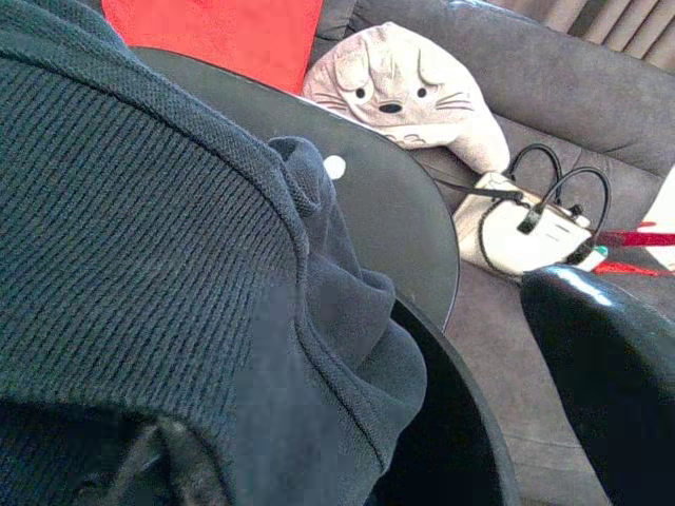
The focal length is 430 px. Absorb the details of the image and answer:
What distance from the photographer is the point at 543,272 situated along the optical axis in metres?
0.097

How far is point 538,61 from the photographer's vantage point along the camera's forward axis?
0.903 meters

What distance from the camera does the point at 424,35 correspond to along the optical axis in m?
0.893

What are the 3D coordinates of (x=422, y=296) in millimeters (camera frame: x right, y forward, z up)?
(85, 431, -49)

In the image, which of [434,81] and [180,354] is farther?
[434,81]

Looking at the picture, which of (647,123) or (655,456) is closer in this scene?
(655,456)

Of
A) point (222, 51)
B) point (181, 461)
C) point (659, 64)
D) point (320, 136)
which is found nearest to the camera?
point (181, 461)

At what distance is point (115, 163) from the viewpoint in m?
0.068

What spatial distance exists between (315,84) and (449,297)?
0.545 metres

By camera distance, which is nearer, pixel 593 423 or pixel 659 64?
pixel 593 423

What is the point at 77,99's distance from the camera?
6.9cm

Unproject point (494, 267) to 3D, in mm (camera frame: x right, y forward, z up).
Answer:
(305, 840, -38)

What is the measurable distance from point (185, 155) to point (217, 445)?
0.150 feet

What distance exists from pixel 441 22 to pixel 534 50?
0.673 ft

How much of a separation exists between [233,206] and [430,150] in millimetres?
852

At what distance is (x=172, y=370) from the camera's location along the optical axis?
0.060m

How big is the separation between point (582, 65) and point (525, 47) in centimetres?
12.9

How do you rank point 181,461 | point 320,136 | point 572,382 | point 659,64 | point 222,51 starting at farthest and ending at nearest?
point 659,64 > point 222,51 > point 320,136 > point 572,382 > point 181,461

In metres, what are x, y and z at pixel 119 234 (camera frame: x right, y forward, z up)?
(-0.033, 0.066, 0.002)

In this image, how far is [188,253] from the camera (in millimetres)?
68

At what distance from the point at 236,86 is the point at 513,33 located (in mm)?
770

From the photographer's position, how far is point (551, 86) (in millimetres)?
909

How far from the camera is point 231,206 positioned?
2.91 inches
